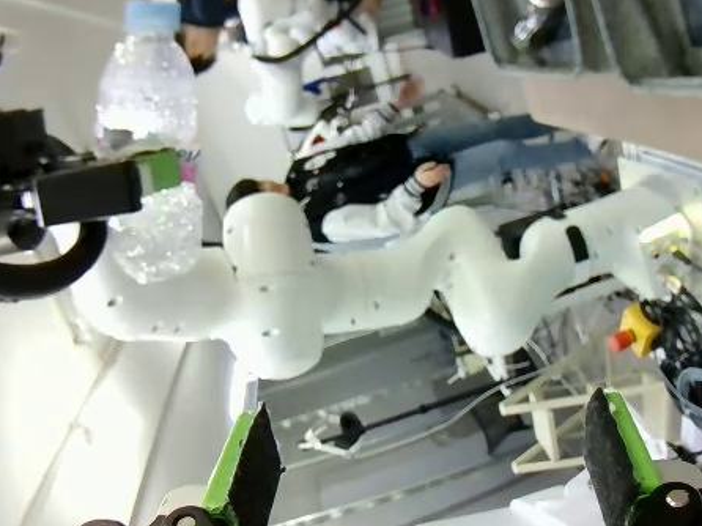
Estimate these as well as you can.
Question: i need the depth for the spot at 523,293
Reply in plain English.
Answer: Somewhere near 0.76 m.

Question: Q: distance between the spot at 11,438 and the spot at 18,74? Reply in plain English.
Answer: Around 1.99 m, point to point.

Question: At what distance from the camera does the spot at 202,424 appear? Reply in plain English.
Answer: Around 3.93 m.

